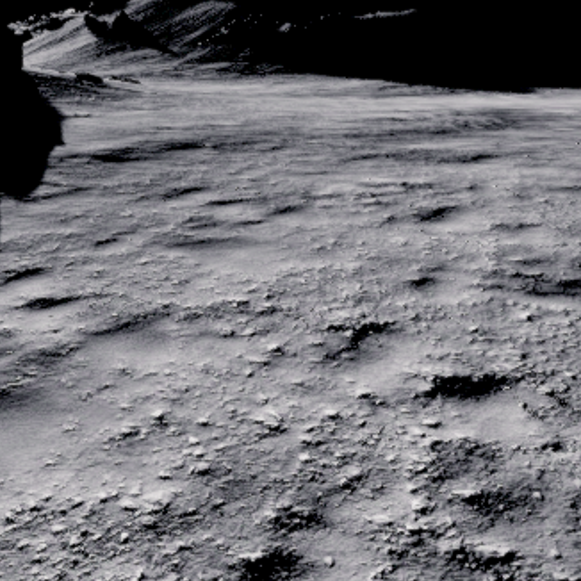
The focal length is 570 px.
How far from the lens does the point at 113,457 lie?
351cm

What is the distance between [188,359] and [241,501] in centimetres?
175

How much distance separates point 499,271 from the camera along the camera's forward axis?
21.8 feet

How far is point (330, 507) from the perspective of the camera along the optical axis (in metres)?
3.23

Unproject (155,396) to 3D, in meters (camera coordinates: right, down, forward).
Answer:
(-1.03, 0.81, 4.19)

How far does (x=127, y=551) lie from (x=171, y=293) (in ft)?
11.5

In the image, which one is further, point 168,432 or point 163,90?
point 163,90

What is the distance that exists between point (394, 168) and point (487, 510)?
29.1 ft

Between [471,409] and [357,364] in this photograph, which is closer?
[471,409]

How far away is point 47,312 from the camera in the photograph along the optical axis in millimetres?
5543

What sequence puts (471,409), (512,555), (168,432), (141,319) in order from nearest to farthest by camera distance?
1. (512,555)
2. (168,432)
3. (471,409)
4. (141,319)

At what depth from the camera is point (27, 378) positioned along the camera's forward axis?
4322 mm

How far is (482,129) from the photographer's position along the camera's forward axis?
55.4 feet

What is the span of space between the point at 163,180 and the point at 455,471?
8.54m

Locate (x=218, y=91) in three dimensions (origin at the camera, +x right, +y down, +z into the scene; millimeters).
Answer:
(-4792, -12276, 37177)

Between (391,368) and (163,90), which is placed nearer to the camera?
(391,368)

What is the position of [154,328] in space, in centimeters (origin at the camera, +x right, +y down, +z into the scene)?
(-129, 36, 524)

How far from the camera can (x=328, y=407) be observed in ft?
13.6

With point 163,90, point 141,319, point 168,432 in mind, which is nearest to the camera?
point 168,432

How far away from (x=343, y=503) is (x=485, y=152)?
1100 cm

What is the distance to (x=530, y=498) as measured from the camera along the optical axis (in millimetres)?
3403

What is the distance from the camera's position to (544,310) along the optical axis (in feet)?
18.8

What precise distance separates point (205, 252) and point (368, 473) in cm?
430
